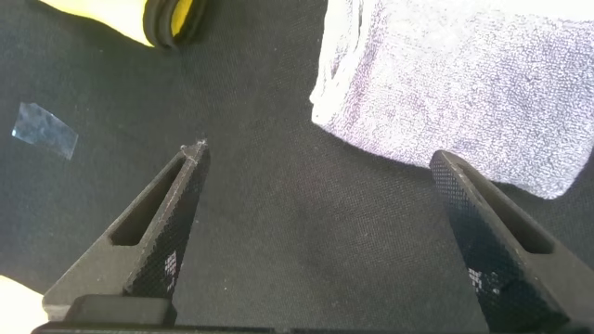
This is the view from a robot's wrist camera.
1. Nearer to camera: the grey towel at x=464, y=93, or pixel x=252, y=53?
The grey towel at x=464, y=93.
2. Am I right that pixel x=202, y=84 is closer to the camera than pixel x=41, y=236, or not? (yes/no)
Yes.
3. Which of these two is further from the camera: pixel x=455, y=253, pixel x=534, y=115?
Pixel x=455, y=253.
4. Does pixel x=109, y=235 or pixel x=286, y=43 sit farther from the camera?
Pixel x=286, y=43.
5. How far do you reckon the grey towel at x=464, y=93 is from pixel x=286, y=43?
4.9 inches.
